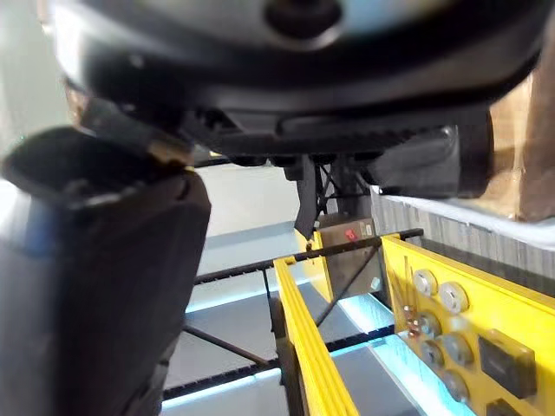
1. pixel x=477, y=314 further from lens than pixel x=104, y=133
Yes
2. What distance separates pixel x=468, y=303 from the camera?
779 mm
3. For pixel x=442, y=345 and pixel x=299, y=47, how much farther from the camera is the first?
860 mm
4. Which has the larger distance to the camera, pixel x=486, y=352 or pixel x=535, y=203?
Pixel x=486, y=352
